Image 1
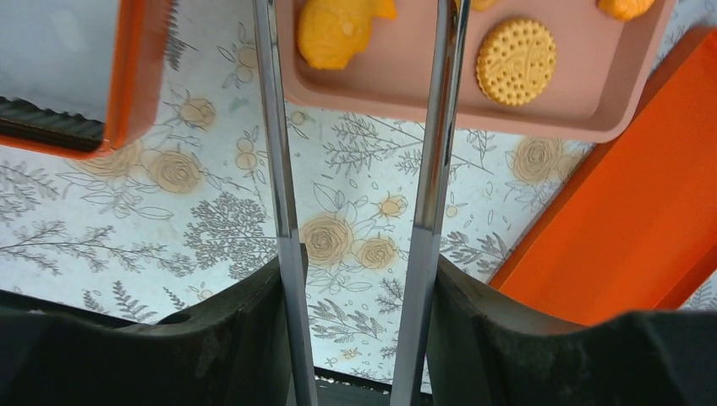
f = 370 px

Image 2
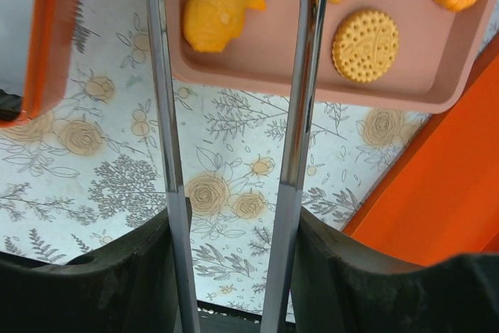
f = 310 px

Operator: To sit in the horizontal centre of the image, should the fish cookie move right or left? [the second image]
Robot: left
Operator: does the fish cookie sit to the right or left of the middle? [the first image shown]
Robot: right
